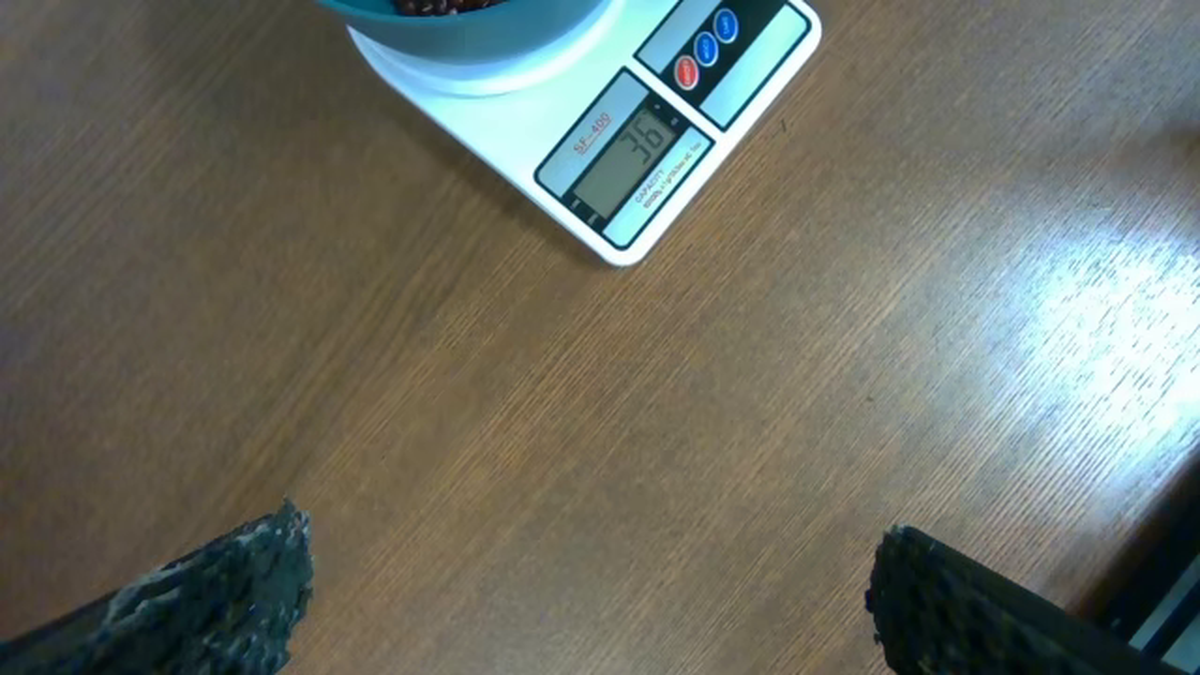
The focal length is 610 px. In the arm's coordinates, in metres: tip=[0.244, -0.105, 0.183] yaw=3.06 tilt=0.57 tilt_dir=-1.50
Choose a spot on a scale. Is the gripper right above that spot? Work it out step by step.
Scale: at (606, 119)
Where the gripper would land: (637, 453)
Gap right in the picture ≈ -0.014 m
Gap up in the picture ≈ 0.155 m
Picture right, in the arm's axes = (cos(yaw), sin(yaw)) = (cos(3.06), sin(3.06)) = (-0.997, 0.082)
Picture up, in the arm's axes = (-sin(yaw), cos(yaw)) = (-0.082, -0.997)
Move = gap right × picture right + gap up × picture up = -0.014 × (-0.997, 0.082) + 0.155 × (-0.082, -0.997) = (0.001, -0.156) m
New position = tip + move = (0.244, -0.105) + (0.001, -0.156) = (0.245, -0.261) m
Distance to move = √(0.001² + (-0.156)²) = 0.156 m
Lined up (within 0.02 m)? 0.156 ≥ 0.02, so no
